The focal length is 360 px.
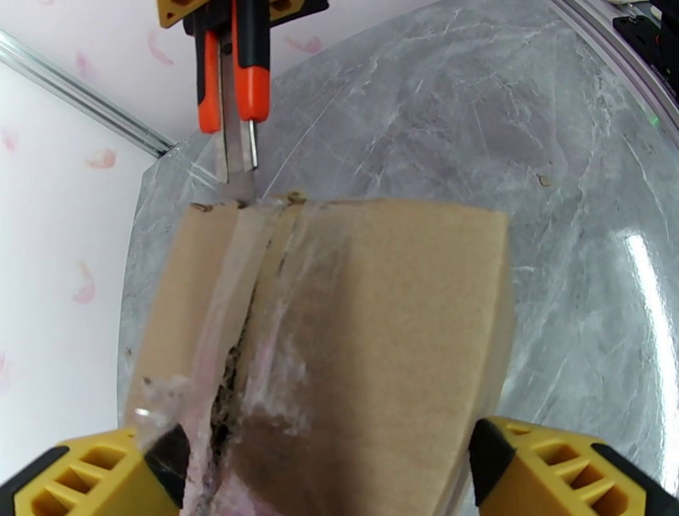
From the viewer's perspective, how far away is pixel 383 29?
0.376m

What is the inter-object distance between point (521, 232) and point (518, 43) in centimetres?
21.4

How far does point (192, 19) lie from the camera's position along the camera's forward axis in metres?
0.120

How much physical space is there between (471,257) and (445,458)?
4.7 cm

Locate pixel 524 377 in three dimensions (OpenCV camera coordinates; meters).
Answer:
(0.123, 0.071, 0.195)

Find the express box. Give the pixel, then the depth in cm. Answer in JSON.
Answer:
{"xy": [382, 322], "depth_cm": 8.5}

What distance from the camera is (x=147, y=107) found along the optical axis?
538 mm

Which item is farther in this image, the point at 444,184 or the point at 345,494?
the point at 444,184

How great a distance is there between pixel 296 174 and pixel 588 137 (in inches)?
11.15

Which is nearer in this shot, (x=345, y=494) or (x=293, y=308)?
(x=345, y=494)

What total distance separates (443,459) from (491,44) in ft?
1.227

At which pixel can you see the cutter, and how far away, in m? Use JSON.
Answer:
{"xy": [242, 75], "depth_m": 0.111}

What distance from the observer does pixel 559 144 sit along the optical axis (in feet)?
0.733

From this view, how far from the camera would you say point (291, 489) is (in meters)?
0.083

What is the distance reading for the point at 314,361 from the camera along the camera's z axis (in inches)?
3.56

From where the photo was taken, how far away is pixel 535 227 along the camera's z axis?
221 millimetres

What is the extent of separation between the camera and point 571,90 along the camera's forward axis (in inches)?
8.91

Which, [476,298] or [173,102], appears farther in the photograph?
[173,102]

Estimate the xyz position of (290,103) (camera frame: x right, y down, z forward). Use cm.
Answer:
(-5.1, -20.1, 41.1)
